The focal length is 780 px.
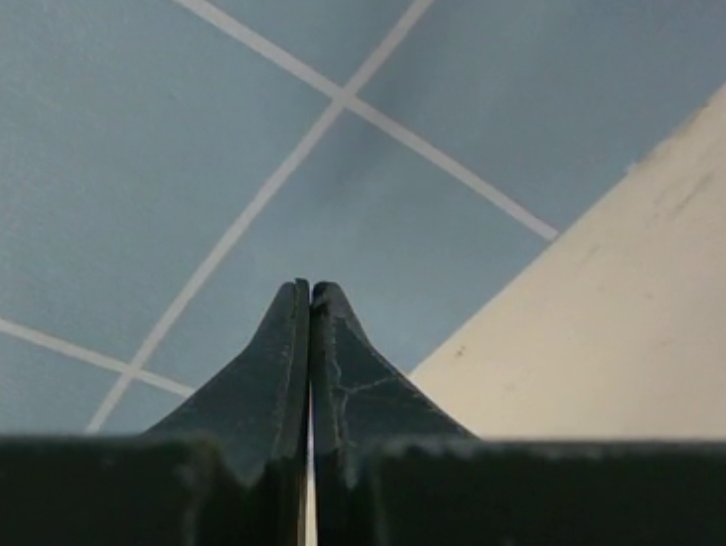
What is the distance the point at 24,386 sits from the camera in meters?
0.179

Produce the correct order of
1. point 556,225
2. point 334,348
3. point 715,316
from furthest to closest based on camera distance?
point 715,316, point 556,225, point 334,348

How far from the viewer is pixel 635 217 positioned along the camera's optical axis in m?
0.186

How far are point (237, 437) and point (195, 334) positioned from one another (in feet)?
0.345

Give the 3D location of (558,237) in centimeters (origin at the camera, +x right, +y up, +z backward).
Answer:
(4.6, 0.9, -18.5)

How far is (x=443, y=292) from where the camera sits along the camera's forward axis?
188 mm

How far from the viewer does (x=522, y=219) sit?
17.9cm

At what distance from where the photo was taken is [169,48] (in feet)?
0.441

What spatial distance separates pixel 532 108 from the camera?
0.524 feet

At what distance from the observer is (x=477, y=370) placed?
21.0cm

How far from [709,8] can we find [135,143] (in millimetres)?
116

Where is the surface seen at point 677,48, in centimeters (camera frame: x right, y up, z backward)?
(6.4, 4.6, -15.8)

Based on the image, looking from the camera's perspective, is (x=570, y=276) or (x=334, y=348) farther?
(x=570, y=276)

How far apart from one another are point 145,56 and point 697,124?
11.9 centimetres

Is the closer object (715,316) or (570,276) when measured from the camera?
(570,276)

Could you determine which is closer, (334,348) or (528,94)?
(334,348)

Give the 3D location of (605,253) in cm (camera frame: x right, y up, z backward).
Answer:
(5.9, 0.5, -19.1)

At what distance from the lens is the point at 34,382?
0.586 feet

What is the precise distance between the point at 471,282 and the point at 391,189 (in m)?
0.036

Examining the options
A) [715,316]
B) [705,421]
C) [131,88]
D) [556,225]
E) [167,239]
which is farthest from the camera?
[705,421]

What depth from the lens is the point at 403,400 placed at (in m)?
0.090

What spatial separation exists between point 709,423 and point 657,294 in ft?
0.221
